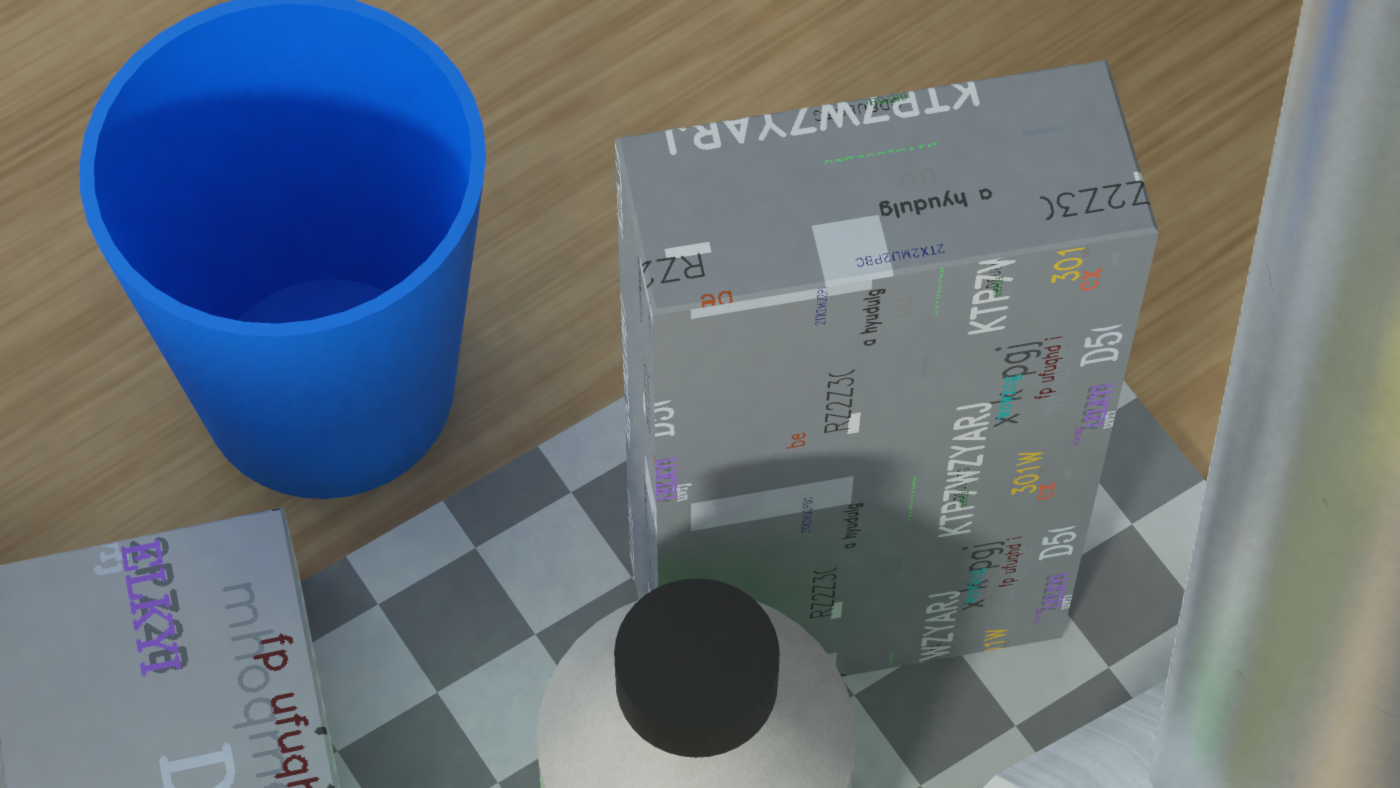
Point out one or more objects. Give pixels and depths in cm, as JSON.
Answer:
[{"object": "box", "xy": [882, 356], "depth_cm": 61.3}]

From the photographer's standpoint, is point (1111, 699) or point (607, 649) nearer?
point (607, 649)

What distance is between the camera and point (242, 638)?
0.713 meters

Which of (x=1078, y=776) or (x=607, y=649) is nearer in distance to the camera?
(x=1078, y=776)

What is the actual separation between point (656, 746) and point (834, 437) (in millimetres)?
70

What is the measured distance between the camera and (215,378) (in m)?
0.704

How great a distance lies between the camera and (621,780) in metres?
0.622

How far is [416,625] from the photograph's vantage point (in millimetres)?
747

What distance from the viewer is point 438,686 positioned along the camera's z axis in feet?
2.429

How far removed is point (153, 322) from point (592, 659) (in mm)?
127

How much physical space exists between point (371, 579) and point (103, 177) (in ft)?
0.375

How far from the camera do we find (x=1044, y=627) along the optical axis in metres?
0.739

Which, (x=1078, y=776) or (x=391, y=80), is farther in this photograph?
(x=391, y=80)

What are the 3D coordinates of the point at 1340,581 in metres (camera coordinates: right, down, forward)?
(0.087, 0.025, 0.456)

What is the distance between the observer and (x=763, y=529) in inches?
26.27

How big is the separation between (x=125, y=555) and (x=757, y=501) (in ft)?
0.495

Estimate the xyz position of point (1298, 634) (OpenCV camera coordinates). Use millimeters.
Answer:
(84, 34, 474)

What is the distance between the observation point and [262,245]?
30.37 inches
